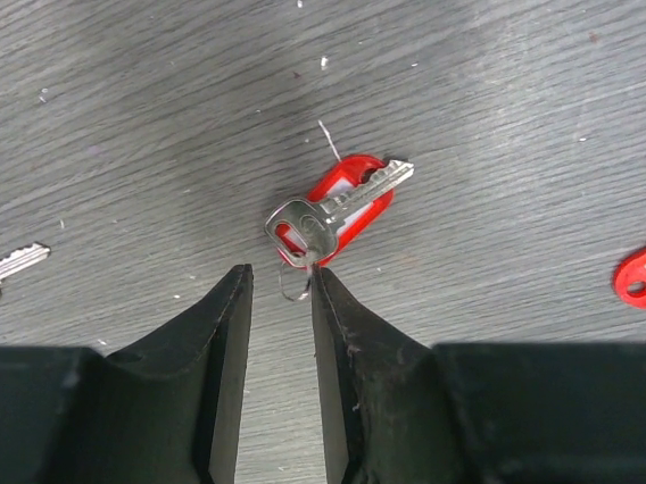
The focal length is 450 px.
If the red tag at <353, 172> should be pushed toward the red-tagged key at <636, 277>, do the fingers go on its right or left side in the camera image?
A) right
B) left
=> B
If you faced the camera, which of your ears, left or right, would be farther from the red-tagged key at <636, 277>?
A) left
B) right
=> B
Scanning the photo from top to bottom, which of the red tag at <353, 172> or the red-tagged key at <636, 277> would you reach last?
A) the red tag
B) the red-tagged key
=> B
